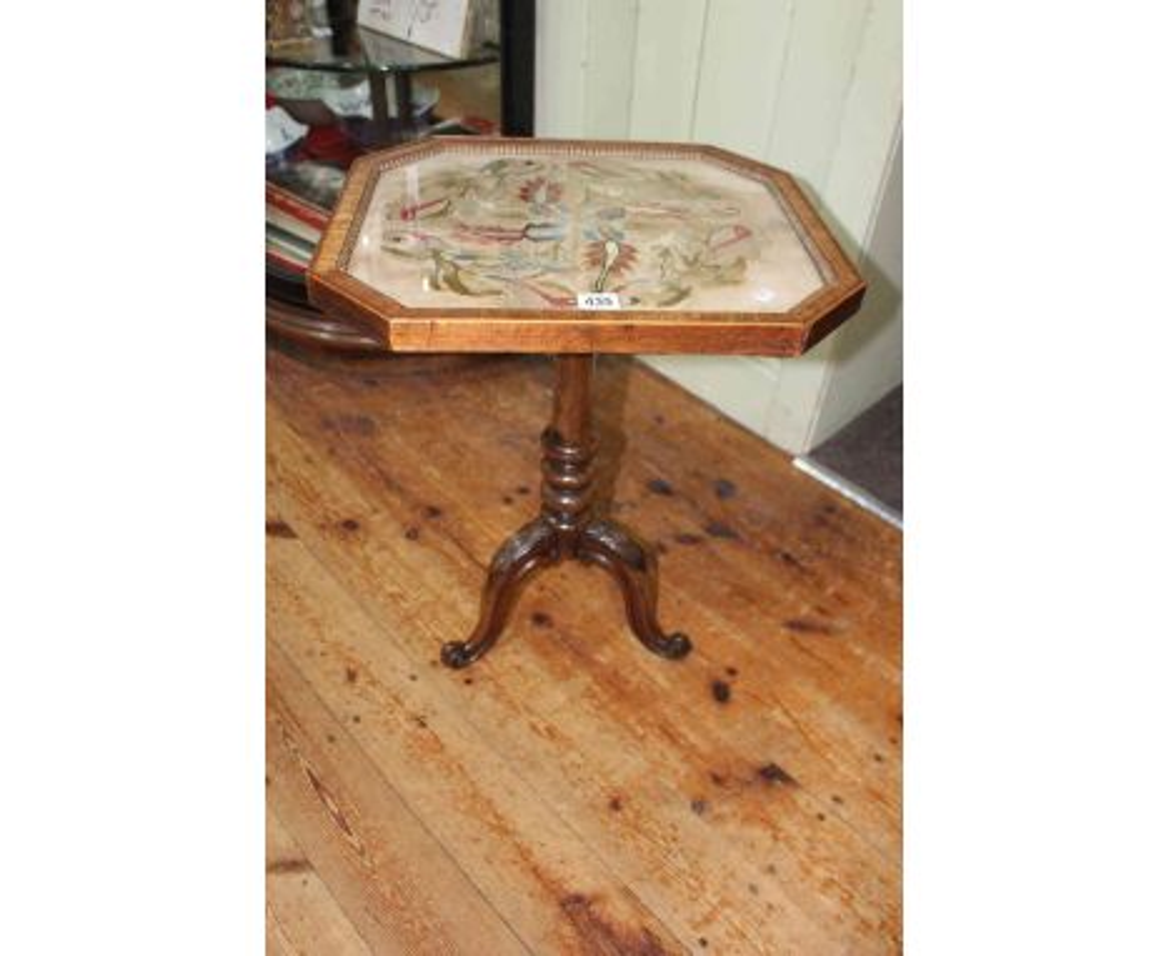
Q: What would a ruler say the glazed table top seen at (581, 249) is, lengthwise in meters? Number only.
A: 0.60
Q: Looking at this photo, what's the depth of the glazed table top seen at (581, 249) in meters? Number only.
A: 1.59
